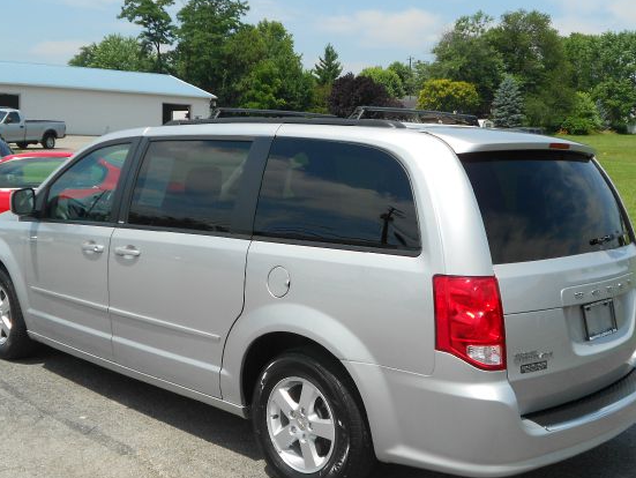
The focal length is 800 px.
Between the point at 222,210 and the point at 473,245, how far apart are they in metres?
1.55

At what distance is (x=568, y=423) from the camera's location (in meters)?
3.56

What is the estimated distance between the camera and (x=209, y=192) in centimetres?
451

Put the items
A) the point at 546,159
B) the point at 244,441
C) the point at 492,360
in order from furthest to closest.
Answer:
1. the point at 244,441
2. the point at 546,159
3. the point at 492,360

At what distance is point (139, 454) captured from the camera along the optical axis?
14.5ft

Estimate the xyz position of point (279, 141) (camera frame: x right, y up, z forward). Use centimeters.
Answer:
(-20, 52, 426)

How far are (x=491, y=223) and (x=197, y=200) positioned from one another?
5.81 ft

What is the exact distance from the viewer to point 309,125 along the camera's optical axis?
4.19 m

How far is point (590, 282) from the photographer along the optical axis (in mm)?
3721

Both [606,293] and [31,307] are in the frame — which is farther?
[31,307]

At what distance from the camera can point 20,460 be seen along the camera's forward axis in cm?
431

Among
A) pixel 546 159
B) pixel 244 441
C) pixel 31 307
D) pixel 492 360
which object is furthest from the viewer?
pixel 31 307

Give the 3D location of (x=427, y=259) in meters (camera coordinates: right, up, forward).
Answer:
(0.47, -0.09, 3.46)

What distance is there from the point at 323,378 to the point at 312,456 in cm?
44

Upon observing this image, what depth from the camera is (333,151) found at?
13.2 feet

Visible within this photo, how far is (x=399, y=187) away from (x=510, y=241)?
551 millimetres

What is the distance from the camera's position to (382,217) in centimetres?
369

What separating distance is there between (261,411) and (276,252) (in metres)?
0.83

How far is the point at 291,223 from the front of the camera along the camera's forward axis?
13.3ft

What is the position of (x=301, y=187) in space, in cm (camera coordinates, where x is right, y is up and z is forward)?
(-8, 26, 408)

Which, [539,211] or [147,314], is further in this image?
[147,314]

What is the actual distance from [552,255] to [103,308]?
110 inches

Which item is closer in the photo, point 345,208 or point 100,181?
point 345,208
